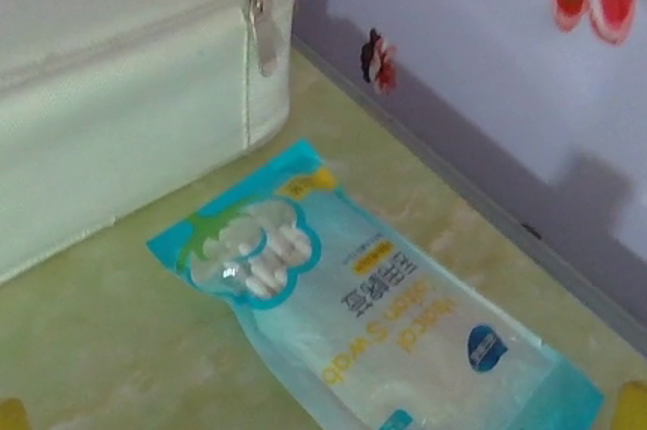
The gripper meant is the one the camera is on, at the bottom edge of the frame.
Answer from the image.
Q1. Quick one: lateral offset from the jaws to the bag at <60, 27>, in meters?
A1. Probably 0.095 m to the left.

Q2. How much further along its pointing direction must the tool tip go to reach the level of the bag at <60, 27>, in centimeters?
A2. Roughly 15.4 cm.

